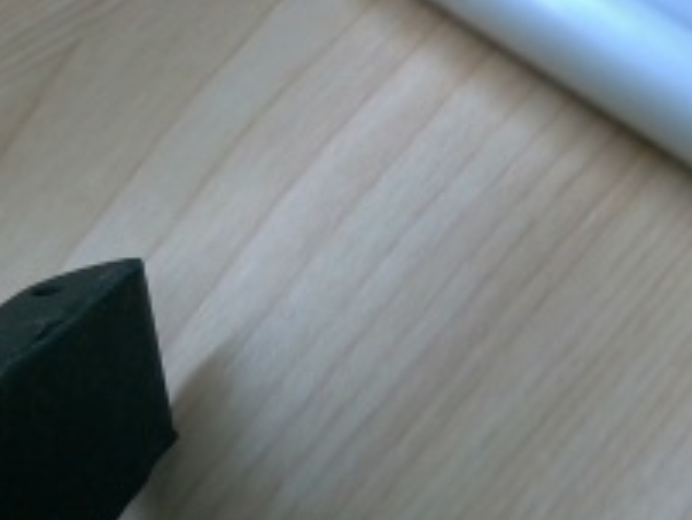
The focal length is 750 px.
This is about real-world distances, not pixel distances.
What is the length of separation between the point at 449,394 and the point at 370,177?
0.115 feet

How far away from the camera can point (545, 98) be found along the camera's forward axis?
0.373 feet

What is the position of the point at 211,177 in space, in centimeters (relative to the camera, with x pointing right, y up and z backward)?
(-1.9, 1.2, -11.6)

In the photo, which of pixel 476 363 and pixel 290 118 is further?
pixel 290 118

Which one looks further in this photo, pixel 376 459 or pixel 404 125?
pixel 404 125

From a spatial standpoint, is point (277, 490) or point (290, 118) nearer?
point (277, 490)

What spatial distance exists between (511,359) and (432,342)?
1.1cm

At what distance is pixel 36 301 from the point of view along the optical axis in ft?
0.258

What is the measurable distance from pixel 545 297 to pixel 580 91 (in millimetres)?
33

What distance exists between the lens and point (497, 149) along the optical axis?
4.36 inches

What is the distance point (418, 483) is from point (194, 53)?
77 mm

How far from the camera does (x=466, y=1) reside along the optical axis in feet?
0.379

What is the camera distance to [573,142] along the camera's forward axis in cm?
11.0

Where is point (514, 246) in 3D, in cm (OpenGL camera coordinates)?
(2.4, 0.2, -10.4)

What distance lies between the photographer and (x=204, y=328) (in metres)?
0.105

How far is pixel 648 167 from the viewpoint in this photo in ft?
0.347

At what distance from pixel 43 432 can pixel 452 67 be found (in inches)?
3.15

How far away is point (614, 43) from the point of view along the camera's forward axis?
0.102 metres

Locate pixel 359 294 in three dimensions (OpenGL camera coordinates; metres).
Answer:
(0.002, -0.005, -0.104)

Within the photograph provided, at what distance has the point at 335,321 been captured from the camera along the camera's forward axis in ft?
0.337

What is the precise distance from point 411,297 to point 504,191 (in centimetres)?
2.1
